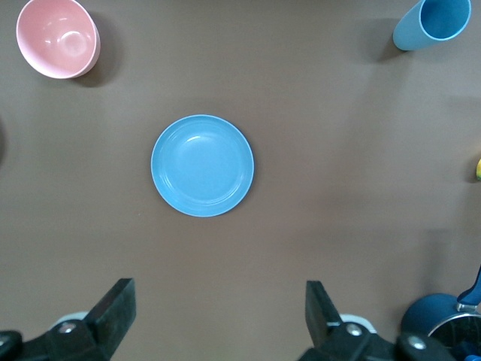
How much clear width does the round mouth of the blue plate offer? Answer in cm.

19 centimetres

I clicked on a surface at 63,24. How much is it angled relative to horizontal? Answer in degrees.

23°

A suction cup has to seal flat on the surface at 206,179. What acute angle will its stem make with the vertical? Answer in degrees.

2°

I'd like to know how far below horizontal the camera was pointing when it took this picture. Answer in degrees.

81°

